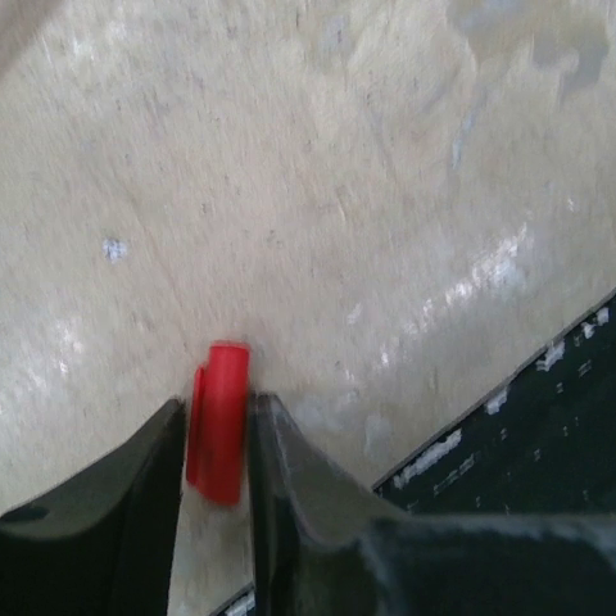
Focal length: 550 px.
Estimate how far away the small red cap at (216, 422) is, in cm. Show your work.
Real span: about 4.3 cm
Endpoints: (211, 502), (223, 341)
Apparent span = sqrt((223 - 211)^2 + (502 - 341)^2) = 161 px
Depth = focal length * real span / apparent span = 550 * 4.3 / 161 = 14.7 cm
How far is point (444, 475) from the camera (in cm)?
15.5
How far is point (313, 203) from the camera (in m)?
0.149
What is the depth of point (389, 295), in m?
0.152
